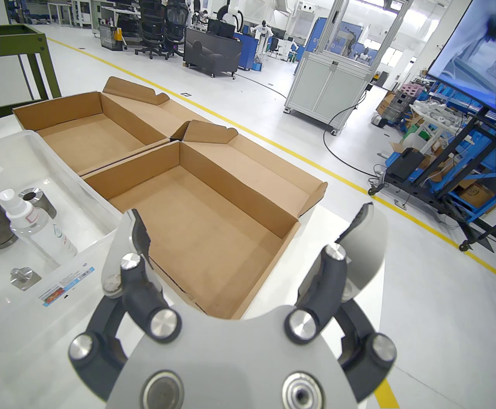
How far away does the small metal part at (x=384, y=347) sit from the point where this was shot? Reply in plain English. Maybe 6.2 cm.
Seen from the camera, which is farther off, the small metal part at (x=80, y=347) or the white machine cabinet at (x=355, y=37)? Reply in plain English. The white machine cabinet, by depth.
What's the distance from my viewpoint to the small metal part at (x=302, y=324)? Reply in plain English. That's 5.5 cm.
